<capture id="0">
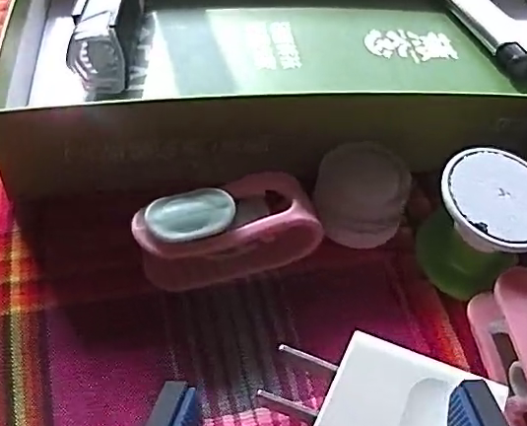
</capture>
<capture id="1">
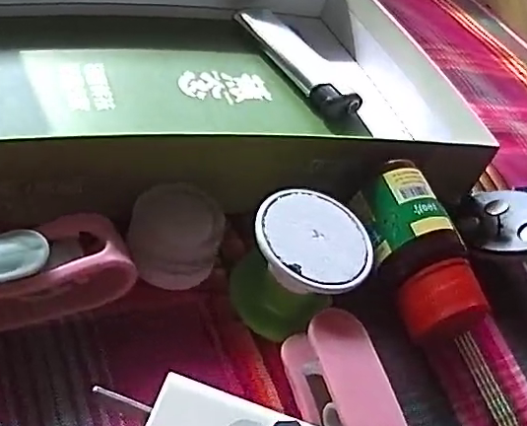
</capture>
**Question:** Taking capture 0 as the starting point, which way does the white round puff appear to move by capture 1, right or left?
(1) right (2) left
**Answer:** 2

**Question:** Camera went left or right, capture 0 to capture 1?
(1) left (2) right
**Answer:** 2

